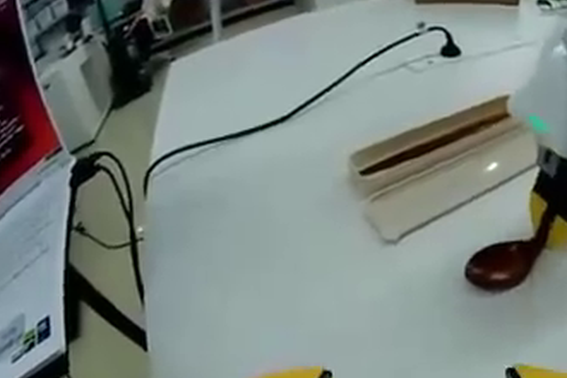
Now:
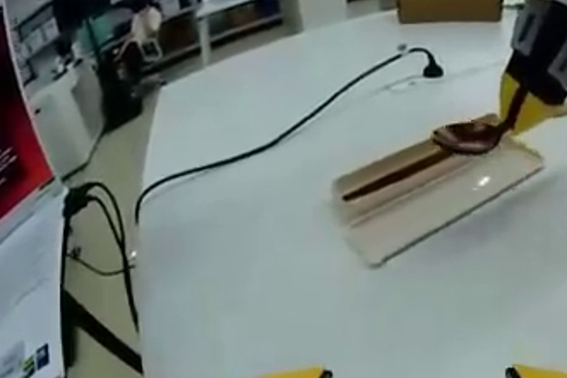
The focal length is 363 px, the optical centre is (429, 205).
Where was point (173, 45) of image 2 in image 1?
[184, 22]
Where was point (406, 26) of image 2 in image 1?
[423, 6]
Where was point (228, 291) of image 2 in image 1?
[237, 266]
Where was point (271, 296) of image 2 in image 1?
[282, 272]
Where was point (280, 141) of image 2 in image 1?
[294, 114]
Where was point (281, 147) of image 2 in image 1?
[296, 121]
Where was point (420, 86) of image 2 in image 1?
[438, 65]
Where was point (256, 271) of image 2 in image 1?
[266, 245]
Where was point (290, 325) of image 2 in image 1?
[301, 302]
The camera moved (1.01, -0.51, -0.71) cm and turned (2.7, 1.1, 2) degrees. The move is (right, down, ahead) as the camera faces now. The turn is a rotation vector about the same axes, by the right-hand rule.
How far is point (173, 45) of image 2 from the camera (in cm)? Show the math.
Match in image 1: (184, 22)
Lens distortion: too large to triangulate
Depth by eye ~ 381.1 cm
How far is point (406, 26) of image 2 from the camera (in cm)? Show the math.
Match in image 1: (423, 6)
Lens distortion: too large to triangulate
Depth by eye ~ 91.3 cm
